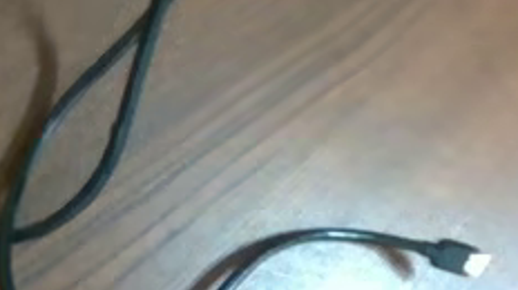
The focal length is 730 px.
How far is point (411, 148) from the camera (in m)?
0.380
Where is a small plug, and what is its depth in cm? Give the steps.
Location: (456, 257)
Edge pixels: (429, 248), (486, 267)
Size in pixels = sqrt((486 - 429)^2 + (267 - 248)^2) = 60 px
Actual size ≈ 3.2 cm
Depth = focal length * actual size / size in pixels = 730 * 3.2 / 60 = 38.9 cm
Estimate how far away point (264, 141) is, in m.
0.326
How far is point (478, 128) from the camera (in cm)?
41.2
